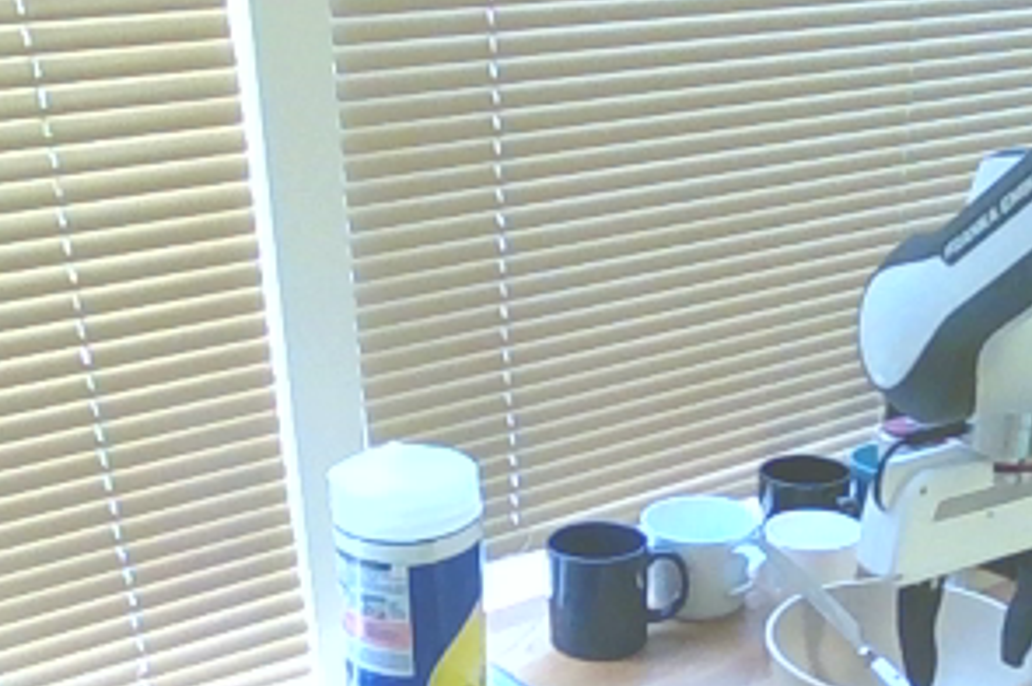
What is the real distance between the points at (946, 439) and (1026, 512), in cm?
8.7
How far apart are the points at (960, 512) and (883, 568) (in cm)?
6.2
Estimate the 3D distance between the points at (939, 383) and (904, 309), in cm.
4.1
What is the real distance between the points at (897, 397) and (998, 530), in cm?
19.5
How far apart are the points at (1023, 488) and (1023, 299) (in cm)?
27.1
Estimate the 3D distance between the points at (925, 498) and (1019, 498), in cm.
8.2
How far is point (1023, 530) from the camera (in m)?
0.878
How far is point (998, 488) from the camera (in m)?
0.857
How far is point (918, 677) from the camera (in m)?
0.905
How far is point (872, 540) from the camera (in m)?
0.842
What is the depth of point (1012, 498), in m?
0.865
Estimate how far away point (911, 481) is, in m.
0.819
